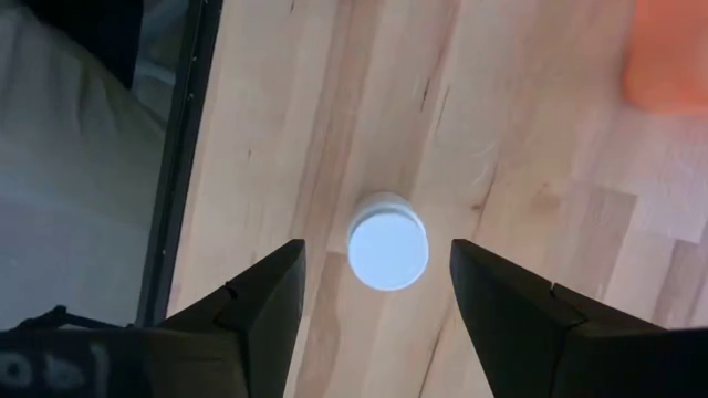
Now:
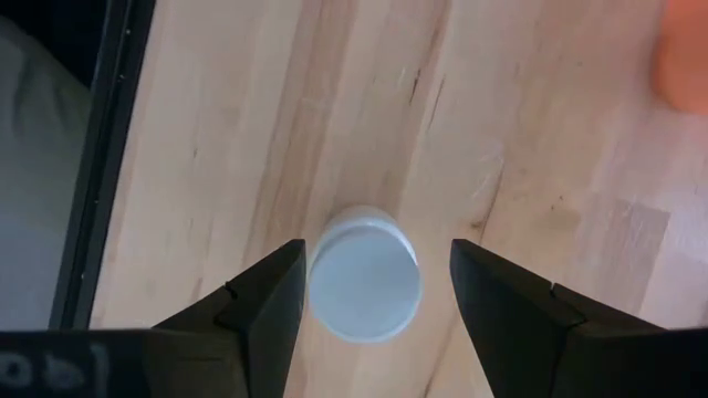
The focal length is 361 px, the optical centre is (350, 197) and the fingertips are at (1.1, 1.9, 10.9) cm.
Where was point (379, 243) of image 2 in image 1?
[397, 221]
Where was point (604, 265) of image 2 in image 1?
[581, 241]
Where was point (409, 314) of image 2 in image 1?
[420, 271]
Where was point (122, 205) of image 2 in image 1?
[194, 194]
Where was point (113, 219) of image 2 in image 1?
[187, 205]
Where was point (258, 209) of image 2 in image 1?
[300, 195]
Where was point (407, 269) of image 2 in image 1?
[417, 240]
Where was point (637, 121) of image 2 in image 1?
[609, 120]
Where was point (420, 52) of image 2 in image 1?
[429, 66]
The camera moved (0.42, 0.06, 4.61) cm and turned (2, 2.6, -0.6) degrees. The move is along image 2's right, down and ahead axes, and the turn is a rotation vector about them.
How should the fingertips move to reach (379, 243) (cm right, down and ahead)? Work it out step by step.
Same point in image 1: (397, 221)
Lens distortion: small, but the point shifts too little to triangulate reliably
Estimated depth ≈ 11.4 cm
Right of the camera = (x − centre x) × depth / focal length = (379 − 350) × 11.4 / 361 = 0.9 cm
Down from the camera = (y − centre y) × depth / focal length = (243 − 197) × 11.4 / 361 = 1.5 cm
Offset = (right, down, depth) − fingertips = (0.9, 1.5, 11.4) − (1.1, 1.9, 10.9) = (-0.2, -0.4, 0.5) cm
Between the fingers? maybe
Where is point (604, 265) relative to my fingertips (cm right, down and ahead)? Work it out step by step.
Same point in image 1: (581, 241)
Lens distortion: small
Without the rotation = (581, 241) rotated by (-2, -2.6, 0.6) degrees = (559, 255)
Shift in x = 559 − 604 = -45 px
Pixels from centre = 559 − 350 = 209 px
Depth = (focal length × move right − pixels from centre × move ahead) / shift = (361 × 0.42 − 209 × 4.61) / (-45) = (151.62 − 963.49) / (-45) = -811.87 / (-45) = 18.0 cm
Right of the camera = (x − centre x) × depth / focal length = (604 − 350) × 18.0 / 361 = 12.7 cm
Down from the camera = (y − centre y) × depth / focal length = (265 − 197) × 18.0 / 361 = 3.4 cm
Offset = (right, down, depth) − fingertips = (12.7, 3.4, 18.0) − (1.1, 1.9, 10.9) = (11.6, 1.5, 7.1) cm
Between the fingers? no
